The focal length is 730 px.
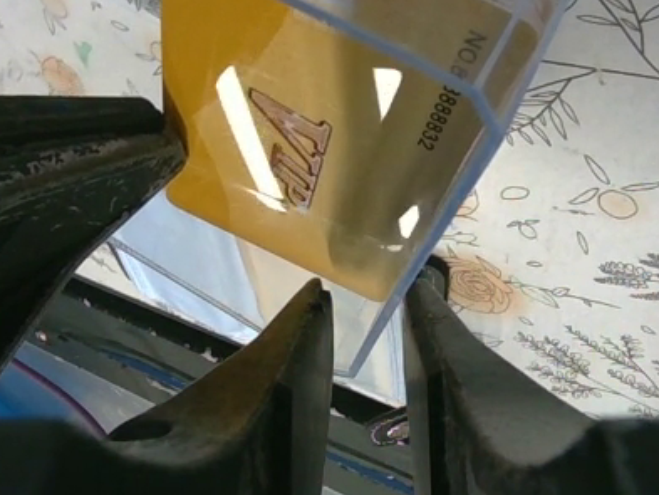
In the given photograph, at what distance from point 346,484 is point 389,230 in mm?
340

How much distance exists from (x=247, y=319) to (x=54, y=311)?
0.699 feet

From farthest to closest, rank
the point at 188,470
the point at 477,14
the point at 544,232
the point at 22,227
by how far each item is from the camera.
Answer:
the point at 544,232, the point at 22,227, the point at 477,14, the point at 188,470

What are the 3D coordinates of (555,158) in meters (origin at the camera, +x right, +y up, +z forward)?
(0.053, 0.021, 0.166)

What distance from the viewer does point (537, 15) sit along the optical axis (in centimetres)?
9.3

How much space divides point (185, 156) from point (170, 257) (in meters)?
0.17

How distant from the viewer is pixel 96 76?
23.7 centimetres

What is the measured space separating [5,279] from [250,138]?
0.05 metres

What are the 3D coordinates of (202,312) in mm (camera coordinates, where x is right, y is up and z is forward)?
(-59, -30, 345)

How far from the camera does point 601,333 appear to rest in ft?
0.68

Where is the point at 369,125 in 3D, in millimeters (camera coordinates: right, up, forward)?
(7, 20, 116)

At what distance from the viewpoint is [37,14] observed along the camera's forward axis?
22.5 cm

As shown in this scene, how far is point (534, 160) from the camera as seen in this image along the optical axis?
0.17m

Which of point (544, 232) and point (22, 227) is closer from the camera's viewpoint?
point (22, 227)

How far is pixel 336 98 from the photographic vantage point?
114mm

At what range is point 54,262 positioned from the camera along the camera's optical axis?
0.450ft

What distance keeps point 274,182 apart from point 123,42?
4.01 inches

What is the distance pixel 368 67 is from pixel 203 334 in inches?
11.60

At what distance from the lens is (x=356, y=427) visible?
1.201ft

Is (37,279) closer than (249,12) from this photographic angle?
No

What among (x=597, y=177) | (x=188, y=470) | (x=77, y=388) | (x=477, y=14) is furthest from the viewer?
(x=77, y=388)

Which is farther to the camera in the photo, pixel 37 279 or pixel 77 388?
pixel 77 388

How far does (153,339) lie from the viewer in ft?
1.39
